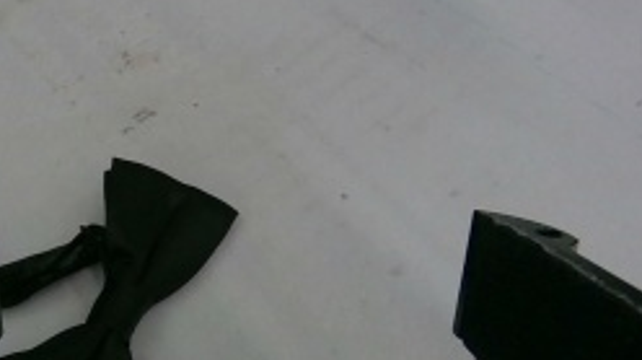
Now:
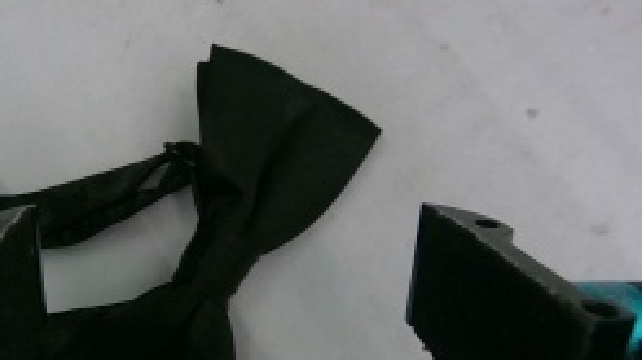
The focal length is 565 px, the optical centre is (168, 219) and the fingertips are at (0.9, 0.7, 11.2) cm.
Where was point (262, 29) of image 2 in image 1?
[155, 150]
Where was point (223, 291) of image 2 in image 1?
[125, 328]
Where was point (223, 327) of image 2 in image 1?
[126, 355]
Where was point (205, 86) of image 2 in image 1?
[109, 187]
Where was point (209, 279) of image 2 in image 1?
[112, 316]
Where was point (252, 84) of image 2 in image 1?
[143, 183]
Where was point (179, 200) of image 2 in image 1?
[93, 272]
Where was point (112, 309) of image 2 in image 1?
[39, 342]
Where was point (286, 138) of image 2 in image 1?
[170, 219]
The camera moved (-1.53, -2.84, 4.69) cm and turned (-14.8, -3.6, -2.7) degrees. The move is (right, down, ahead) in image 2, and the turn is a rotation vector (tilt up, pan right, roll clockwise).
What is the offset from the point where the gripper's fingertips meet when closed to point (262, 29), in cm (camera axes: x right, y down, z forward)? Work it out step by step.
Match in image 1: (155, 150)
Lens distortion: small
With the camera's turn undone = (155, 150) rotated by (14.8, 3.6, 2.7) degrees = (198, -6)
Disparity in x = 198 - 262 = -64 px
Pixels from centre = 198 - 168 = 30 px
Depth = (focal length * move right - pixels from centre * move ahead) / disparity = (565 * (-1.53) - 30 * 4.69) / (-64) = (-864.45 - 140.7) / (-64) = -1005.15 / (-64) = 15.7 cm
Right of the camera = (x - centre x) * depth / focal length = (262 - 168) * 15.7 / 565 = 2.6 cm
Down from the camera = (y - centre y) * depth / focal length = (29 - 219) * 15.7 / 565 = -5.3 cm
Offset = (right, down, depth) - fingertips = (2.6, -5.3, 15.7) - (0.9, 0.7, 11.2) = (1.7, -6.0, 4.5) cm
Would the fingertips close on that exact spot? no
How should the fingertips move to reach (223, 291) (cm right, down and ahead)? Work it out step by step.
Match in image 1: (125, 328)
Lens distortion: small
With the camera's turn undone = (125, 328) rotated by (14.8, 3.6, 2.7) degrees = (160, 179)
Disparity in y = 179 - 291 = -112 px
Pixels from centre = 179 - 219 = -40 px
Depth = (focal length * move down - pixels from centre * move ahead) / disparity = (565 * (-2.84) - (-40) * 4.69) / (-112) = (-1604.6 - (-187.6)) / (-112) = -1417 / (-112) = 12.7 cm
Right of the camera = (x - centre x) * depth / focal length = (223 - 168) * 12.7 / 565 = 1.2 cm
Down from the camera = (y - centre y) * depth / focal length = (291 - 219) * 12.7 / 565 = 1.6 cm
Offset = (right, down, depth) - fingertips = (1.2, 1.6, 12.7) - (0.9, 0.7, 11.2) = (0.3, 0.9, 1.5) cm
Would the fingertips close on that exact spot? maybe
